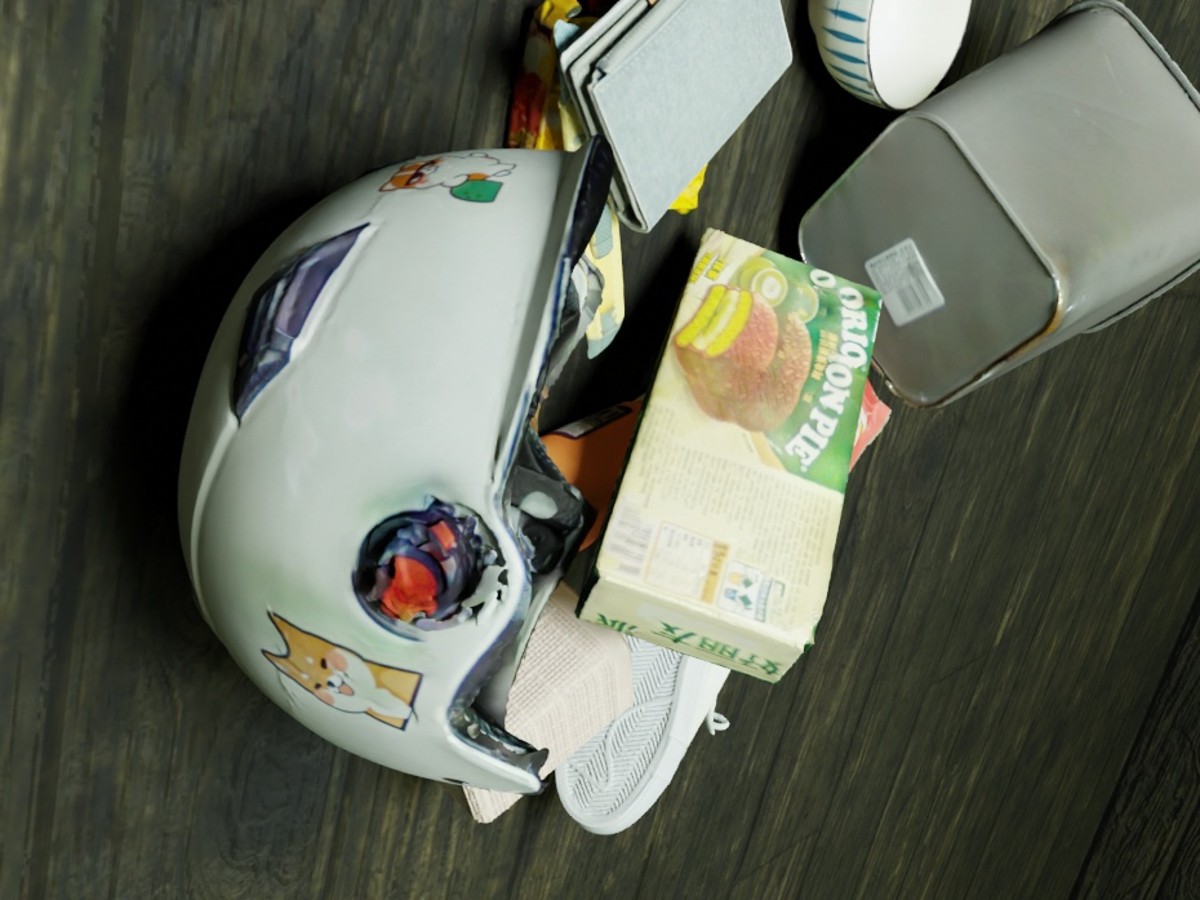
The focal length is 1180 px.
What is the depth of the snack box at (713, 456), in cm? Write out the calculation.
Edge pixels: (810, 266), (687, 653)
Actual size across the line of sight: about 22.2 cm
Apparent size = sqrt((810 - 687)^2 + (653 - 266)^2) = 406 px
Depth = focal length * actual size / apparent size = 1180 * 22.2 / 406 = 64.5 cm
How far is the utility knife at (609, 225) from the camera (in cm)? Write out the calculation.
Edge pixels: (564, 21), (602, 350)
Actual size across the line of sight: about 16.0 cm
Apparent size = sqrt((602 - 564)^2 + (350 - 21)^2) = 331 px
Depth = focal length * actual size / apparent size = 1180 * 16.0 / 331 = 57.0 cm
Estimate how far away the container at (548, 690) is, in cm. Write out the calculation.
Edge pixels: (576, 594), (475, 822)
Actual size across the line of sight: about 14.0 cm
Apparent size = sqrt((576 - 475)^2 + (822 - 594)^2) = 249 px
Depth = focal length * actual size / apparent size = 1180 * 14.0 / 249 = 66.3 cm
